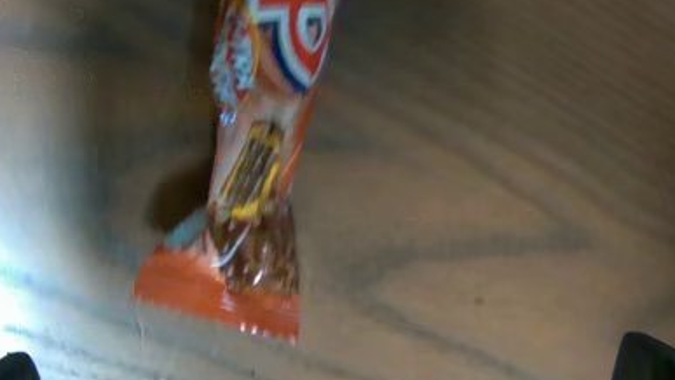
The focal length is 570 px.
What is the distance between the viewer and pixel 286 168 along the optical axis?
0.532 ft

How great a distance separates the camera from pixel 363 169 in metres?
0.20

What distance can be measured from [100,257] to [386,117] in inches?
4.09

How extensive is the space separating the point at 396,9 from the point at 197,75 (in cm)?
7.2

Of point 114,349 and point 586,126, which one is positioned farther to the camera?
point 586,126

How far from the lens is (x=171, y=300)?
0.15 metres

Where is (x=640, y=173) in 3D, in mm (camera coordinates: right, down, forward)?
(128, -7, 243)

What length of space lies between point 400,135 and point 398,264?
0.153 ft

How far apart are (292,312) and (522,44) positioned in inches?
5.16

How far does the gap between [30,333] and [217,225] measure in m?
0.07

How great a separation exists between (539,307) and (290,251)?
11.7 centimetres

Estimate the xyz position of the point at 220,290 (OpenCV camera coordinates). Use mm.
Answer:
(-32, 28, 155)

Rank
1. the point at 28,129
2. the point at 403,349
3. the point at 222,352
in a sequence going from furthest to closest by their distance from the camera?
the point at 403,349 → the point at 222,352 → the point at 28,129

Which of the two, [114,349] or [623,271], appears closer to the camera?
[114,349]

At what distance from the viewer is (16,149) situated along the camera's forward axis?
0.16 meters

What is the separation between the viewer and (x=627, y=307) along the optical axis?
250 millimetres

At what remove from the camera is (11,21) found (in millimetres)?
153

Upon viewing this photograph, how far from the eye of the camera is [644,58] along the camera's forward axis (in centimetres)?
23.7

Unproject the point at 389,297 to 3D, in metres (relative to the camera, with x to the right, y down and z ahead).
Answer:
(0.019, 0.039, 0.207)

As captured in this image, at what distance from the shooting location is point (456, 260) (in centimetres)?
21.5

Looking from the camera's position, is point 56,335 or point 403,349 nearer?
point 56,335

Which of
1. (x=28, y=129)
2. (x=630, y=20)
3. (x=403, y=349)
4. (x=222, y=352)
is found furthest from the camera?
(x=630, y=20)

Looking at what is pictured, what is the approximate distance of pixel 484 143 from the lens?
213mm
